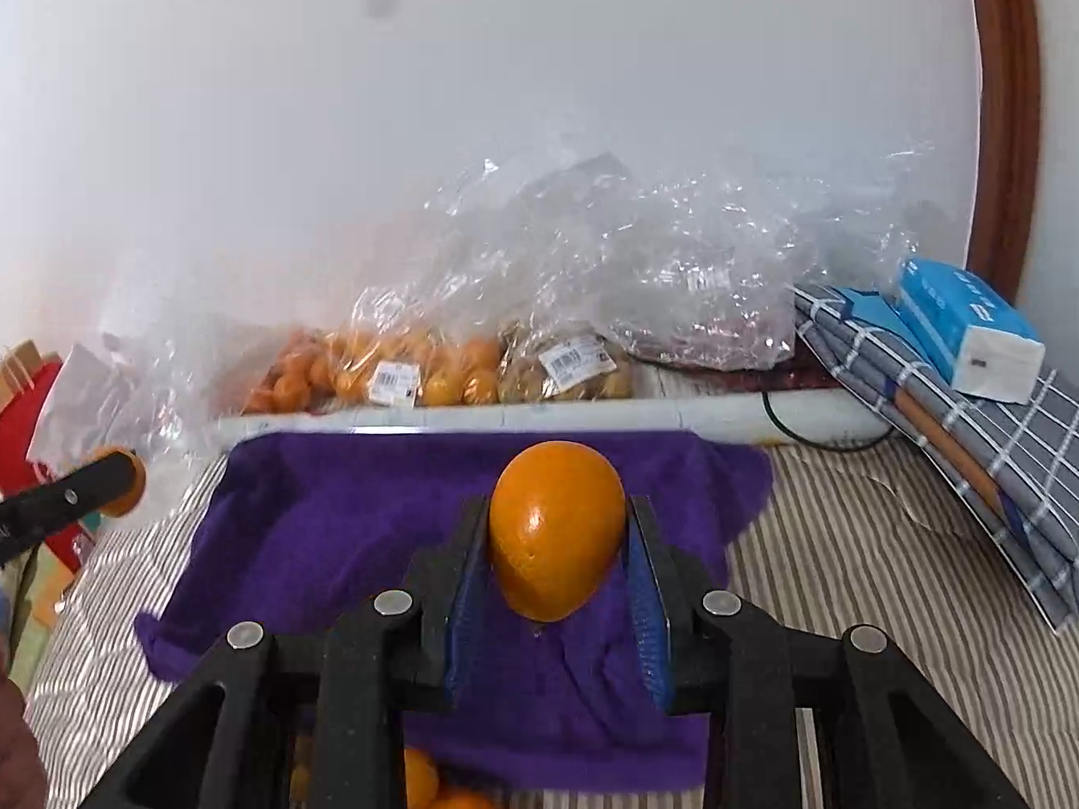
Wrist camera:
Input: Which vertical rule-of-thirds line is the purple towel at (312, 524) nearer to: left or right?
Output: Left
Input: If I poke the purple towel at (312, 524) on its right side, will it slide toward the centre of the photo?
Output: No
